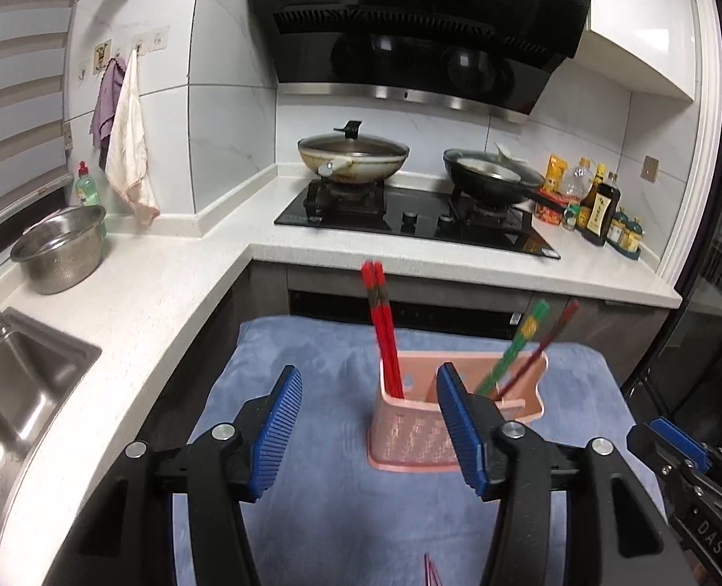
Q1. At what distance from the camera does the spot at 558,113 appear?
A1. approx. 89.7 centimetres

Q2. Depth to the spot at 384,425, please.
A2. approx. 28.4 centimetres

Q3. Give the depth of the spot at 577,116 relative to the camera.
A3. approx. 88.3 centimetres

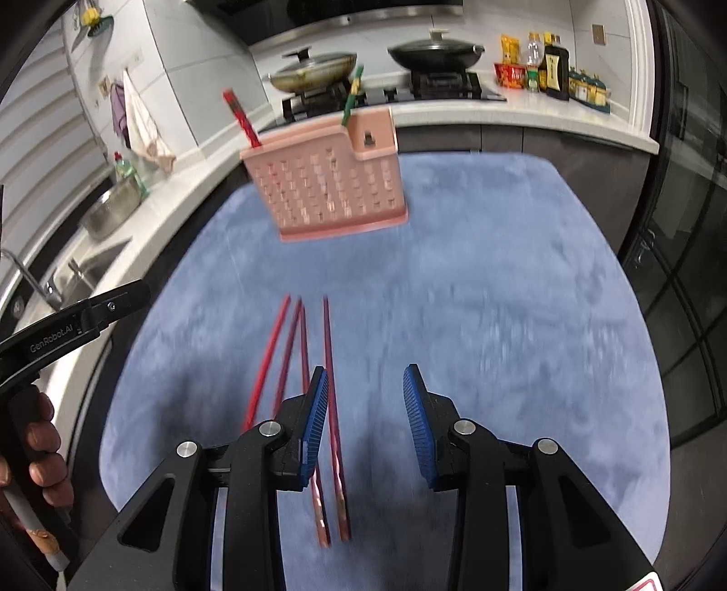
Q4. At what distance from the camera does the spot at 405,479 appear?
A4. approx. 18.1 centimetres

Q5. Depth to the spot at 233,300, please.
A5. approx. 34.0 centimetres

Q6. Give the depth of the spot at 203,213 relative to the camera.
A6. approx. 57.7 centimetres

